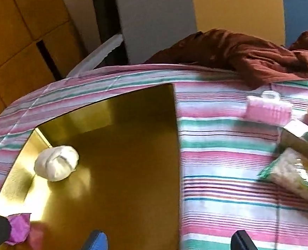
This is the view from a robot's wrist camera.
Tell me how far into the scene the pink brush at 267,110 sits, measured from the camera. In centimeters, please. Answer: That's 26.3 centimeters.
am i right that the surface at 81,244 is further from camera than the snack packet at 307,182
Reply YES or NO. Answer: YES.
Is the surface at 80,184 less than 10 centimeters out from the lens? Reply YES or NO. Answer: NO.
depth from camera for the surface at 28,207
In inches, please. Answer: Roughly 11.5 inches from the viewpoint.
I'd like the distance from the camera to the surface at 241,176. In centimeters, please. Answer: That's 22.7 centimeters.
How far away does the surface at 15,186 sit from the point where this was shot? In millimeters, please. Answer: Looks like 297 millimeters.
